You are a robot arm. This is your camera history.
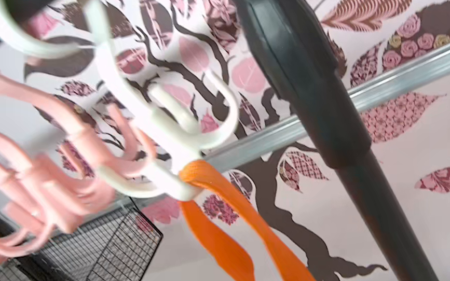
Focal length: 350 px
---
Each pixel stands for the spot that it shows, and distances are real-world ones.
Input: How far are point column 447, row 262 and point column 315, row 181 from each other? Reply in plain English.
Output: Measured point to point, point column 447, row 262 and point column 315, row 181 are 30.3 cm apart.
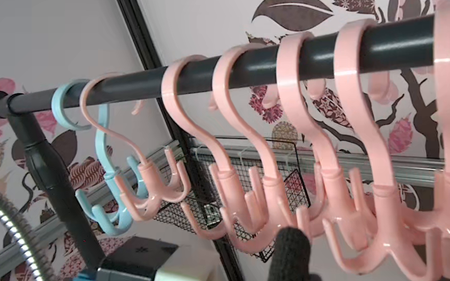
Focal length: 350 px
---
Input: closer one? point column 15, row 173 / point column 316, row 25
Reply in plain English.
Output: Of point column 15, row 173 and point column 316, row 25, the camera is closer to point column 316, row 25.
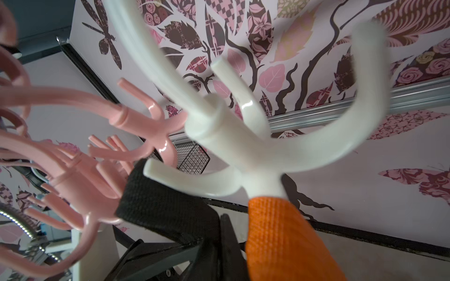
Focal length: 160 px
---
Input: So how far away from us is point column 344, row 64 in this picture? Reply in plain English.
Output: Point column 344, row 64 has a depth from the camera of 29.0 cm.
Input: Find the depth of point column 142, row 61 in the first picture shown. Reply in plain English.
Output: The distance between the lens and point column 142, row 61 in the first picture shown is 58.7 cm.
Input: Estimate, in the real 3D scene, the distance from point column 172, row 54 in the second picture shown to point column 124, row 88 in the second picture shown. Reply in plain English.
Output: The estimated distance from point column 124, row 88 in the second picture shown to point column 172, row 54 in the second picture shown is 59.9 cm.
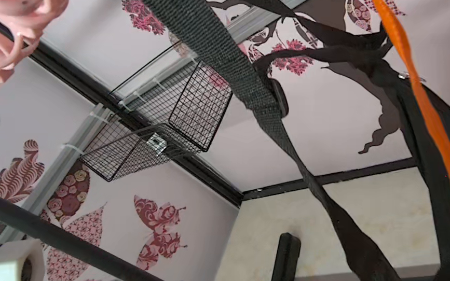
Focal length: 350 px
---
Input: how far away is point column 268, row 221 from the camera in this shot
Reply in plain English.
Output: From the lens, point column 268, row 221 is about 92.1 cm away.
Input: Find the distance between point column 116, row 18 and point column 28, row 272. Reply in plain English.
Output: Point column 28, row 272 lies at a distance from point column 116, row 18 of about 55.2 cm.
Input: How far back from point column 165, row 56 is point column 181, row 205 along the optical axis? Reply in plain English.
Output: Seen from the camera, point column 181, row 205 lies further off than point column 165, row 56 by about 25.1 cm.
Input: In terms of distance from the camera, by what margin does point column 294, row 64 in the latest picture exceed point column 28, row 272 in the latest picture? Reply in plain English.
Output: The extra depth of point column 294, row 64 in the latest picture over point column 28, row 272 in the latest picture is 38.0 cm.
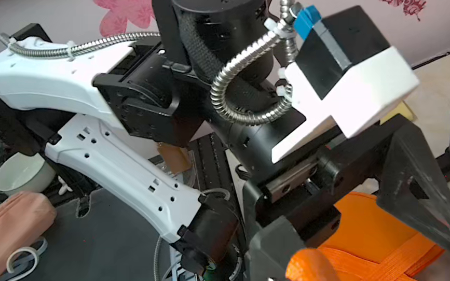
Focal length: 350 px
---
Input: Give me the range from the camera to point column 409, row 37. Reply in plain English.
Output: From the lens, point column 409, row 37 is about 77.9 cm away.
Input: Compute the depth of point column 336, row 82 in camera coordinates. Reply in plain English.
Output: Measured from the camera, point column 336, row 82 is 15.2 cm away.
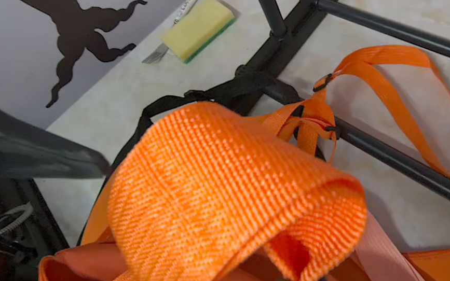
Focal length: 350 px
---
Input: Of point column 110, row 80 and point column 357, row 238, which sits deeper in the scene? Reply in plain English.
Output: Measured from the camera, the farther of point column 110, row 80 and point column 357, row 238 is point column 110, row 80.
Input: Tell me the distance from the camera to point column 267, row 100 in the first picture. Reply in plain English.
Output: The camera is separated from point column 267, row 100 in the first picture by 56.6 cm.
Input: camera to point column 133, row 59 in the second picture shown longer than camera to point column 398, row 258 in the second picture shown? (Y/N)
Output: Y.
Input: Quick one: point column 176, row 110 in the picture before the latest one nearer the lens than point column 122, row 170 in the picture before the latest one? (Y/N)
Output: Y.
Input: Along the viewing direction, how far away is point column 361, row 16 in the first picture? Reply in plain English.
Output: Point column 361, row 16 in the first picture lies at roughly 45.3 cm from the camera.
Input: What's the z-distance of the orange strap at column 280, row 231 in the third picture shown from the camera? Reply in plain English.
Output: The distance from the camera to the orange strap at column 280, row 231 in the third picture shown comes out to 6.3 cm.
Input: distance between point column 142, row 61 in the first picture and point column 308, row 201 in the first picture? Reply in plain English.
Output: In the real scene, point column 142, row 61 in the first picture and point column 308, row 201 in the first picture are separated by 37.4 cm, point to point.
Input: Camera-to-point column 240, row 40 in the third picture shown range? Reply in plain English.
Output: From the lens, point column 240, row 40 in the third picture shown is about 33.5 cm away.
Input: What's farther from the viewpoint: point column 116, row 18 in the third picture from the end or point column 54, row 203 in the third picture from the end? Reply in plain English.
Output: Depth comparison of point column 116, row 18 in the third picture from the end and point column 54, row 203 in the third picture from the end: the farther is point column 54, row 203 in the third picture from the end.
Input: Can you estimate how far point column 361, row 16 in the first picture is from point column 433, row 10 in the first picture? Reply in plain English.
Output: The distance from point column 433, row 10 in the first picture to point column 361, row 16 in the first picture is 9.8 cm.
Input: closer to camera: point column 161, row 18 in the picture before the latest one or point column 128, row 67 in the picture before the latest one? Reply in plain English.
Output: Point column 161, row 18 in the picture before the latest one and point column 128, row 67 in the picture before the latest one differ in depth, and the closer of them is point column 161, row 18 in the picture before the latest one.
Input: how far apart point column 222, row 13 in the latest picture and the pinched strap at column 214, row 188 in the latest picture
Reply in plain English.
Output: Between point column 222, row 13 in the latest picture and the pinched strap at column 214, row 188 in the latest picture, the distance is 54.8 cm.
